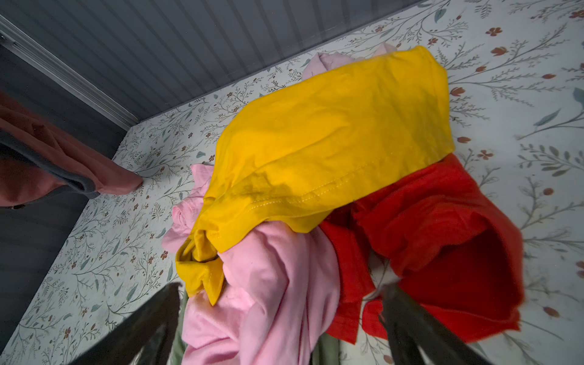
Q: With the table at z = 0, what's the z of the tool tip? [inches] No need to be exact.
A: 6 inches.
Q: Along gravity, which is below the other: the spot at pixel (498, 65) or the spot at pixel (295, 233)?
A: The spot at pixel (498, 65).
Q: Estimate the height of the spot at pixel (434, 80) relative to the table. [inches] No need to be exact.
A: 4 inches.
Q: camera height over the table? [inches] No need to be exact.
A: 10 inches.
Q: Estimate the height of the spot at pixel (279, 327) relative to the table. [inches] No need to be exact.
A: 4 inches.
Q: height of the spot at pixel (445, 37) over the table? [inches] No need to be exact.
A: 0 inches.
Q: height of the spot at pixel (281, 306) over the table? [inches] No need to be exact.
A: 4 inches.
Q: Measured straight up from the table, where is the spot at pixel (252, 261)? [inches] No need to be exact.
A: 4 inches.
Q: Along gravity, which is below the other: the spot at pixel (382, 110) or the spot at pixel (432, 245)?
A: The spot at pixel (432, 245).
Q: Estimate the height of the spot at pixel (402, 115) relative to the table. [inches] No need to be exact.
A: 4 inches.
